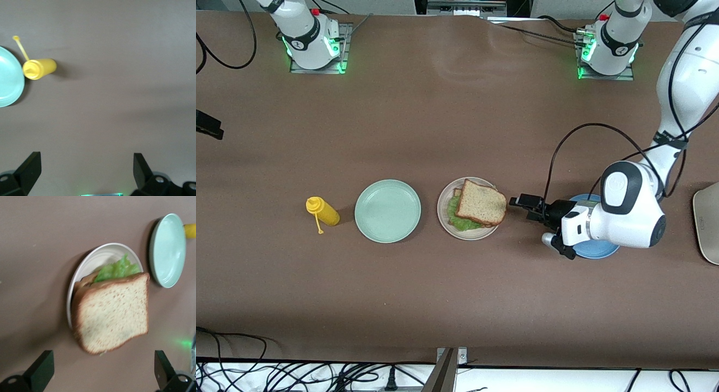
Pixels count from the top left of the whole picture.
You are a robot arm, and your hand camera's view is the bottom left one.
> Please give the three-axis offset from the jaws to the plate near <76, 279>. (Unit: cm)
left by 5.0 centimetres, up by 6.9 centimetres and forward by 10.7 centimetres
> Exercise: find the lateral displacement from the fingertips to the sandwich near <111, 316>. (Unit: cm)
right by 0.4 centimetres
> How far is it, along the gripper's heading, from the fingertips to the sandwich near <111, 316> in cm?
about 10.8 centimetres
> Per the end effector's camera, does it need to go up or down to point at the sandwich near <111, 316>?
up
